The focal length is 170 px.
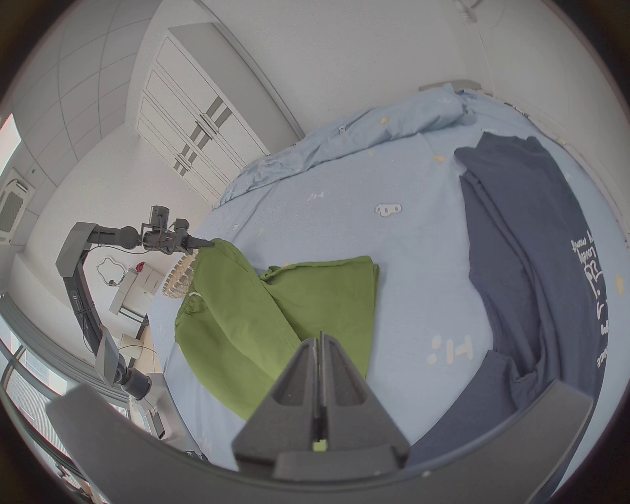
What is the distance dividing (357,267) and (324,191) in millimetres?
295

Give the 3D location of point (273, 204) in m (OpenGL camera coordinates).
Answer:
(-0.148, 0.175, -0.597)

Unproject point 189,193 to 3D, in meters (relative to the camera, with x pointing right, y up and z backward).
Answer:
(-1.796, 0.855, -2.039)

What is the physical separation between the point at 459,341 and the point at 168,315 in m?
0.908

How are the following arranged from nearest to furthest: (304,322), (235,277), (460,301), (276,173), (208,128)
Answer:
(460,301) → (304,322) → (235,277) → (276,173) → (208,128)

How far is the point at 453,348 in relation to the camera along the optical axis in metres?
0.134

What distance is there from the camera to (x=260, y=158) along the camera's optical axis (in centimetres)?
127.2

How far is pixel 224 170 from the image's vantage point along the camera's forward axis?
1565 millimetres

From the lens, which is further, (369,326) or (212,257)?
(212,257)

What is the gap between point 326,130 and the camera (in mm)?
658

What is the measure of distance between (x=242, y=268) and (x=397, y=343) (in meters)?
0.319

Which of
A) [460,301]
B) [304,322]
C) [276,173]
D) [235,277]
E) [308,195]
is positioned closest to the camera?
[460,301]

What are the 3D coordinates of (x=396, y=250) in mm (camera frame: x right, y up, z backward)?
(127, 3, -244)

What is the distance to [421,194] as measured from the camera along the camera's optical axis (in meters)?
0.278

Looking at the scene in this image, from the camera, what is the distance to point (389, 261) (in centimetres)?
24.0

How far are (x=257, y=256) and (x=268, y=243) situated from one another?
4.6 cm

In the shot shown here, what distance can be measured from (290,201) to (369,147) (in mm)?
329

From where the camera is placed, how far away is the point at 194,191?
6.718 feet

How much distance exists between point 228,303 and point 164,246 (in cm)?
24.9

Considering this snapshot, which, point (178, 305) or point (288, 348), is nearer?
point (288, 348)

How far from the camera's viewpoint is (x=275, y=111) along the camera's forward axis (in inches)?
50.74

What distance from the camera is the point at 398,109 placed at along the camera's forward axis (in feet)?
1.432

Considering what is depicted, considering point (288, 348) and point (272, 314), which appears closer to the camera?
point (288, 348)
